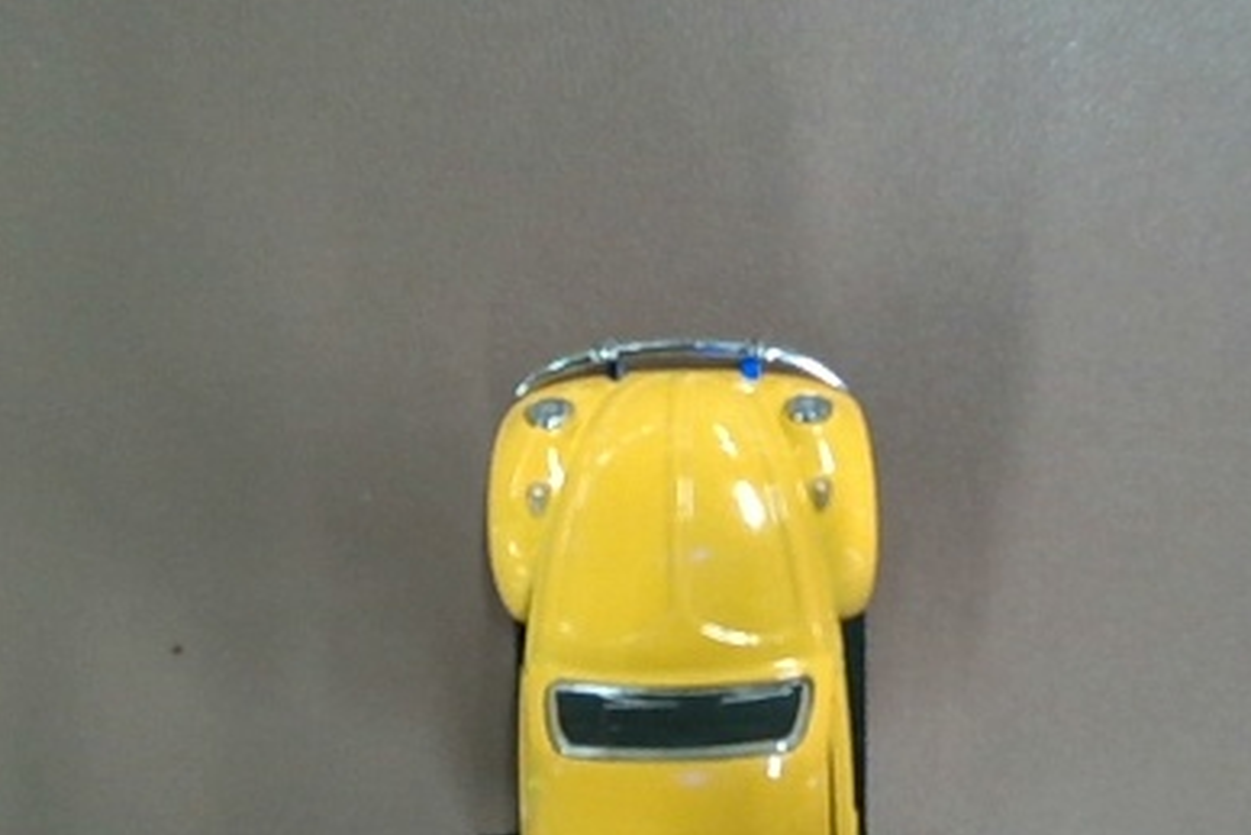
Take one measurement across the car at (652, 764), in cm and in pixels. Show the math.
True span ≈ 3.8 cm
Edge pixels: (520, 764), (859, 764)
Apparent span = 859 - 520 = 339 px
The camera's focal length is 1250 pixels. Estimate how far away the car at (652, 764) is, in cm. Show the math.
Depth = focal length * true span / apparent span = 1250 * 3.8 / 339 = 14.0 cm
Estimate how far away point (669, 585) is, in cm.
13.4
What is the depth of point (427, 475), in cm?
16.3
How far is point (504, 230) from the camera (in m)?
0.159
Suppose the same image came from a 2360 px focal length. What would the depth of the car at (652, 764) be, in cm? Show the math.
Depth = focal length * true span / apparent span = 2360 * 3.8 / 339 = 26.5 cm
